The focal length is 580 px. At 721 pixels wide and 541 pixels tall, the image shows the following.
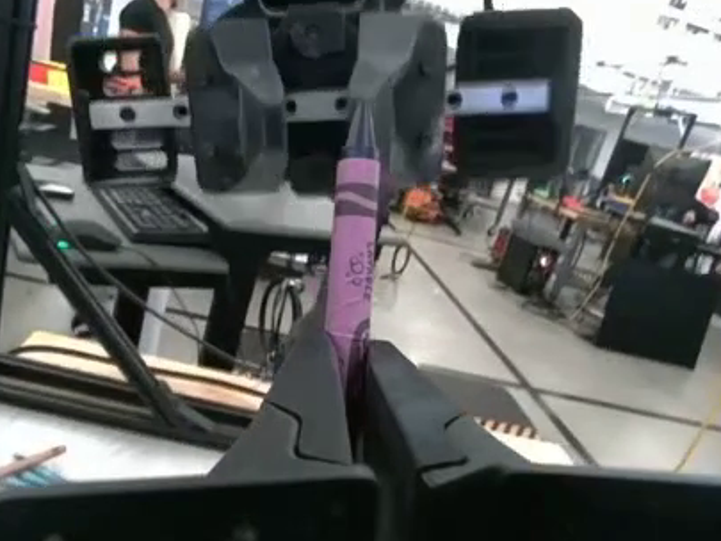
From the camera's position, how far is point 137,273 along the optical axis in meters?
0.883

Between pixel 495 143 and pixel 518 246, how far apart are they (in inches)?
183.79

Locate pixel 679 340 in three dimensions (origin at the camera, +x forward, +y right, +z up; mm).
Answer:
(4045, 2075, -463)

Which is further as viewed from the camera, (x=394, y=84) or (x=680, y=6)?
(x=680, y=6)

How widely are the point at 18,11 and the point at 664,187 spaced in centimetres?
474.8

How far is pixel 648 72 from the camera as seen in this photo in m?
4.496

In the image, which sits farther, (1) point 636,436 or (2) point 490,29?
(1) point 636,436

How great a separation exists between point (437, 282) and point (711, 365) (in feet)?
6.777

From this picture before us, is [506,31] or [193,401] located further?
[193,401]

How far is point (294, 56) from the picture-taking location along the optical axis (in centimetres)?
25.0

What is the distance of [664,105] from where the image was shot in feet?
14.932

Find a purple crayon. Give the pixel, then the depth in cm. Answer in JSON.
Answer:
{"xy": [355, 251], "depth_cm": 10.9}

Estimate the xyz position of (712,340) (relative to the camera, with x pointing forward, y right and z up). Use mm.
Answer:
(5262, 2972, -599)

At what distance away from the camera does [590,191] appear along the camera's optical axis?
4745 mm

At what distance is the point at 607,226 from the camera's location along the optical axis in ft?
14.436

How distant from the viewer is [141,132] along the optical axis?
236 millimetres

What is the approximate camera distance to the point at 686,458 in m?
2.628

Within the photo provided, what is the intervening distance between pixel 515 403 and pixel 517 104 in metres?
2.827
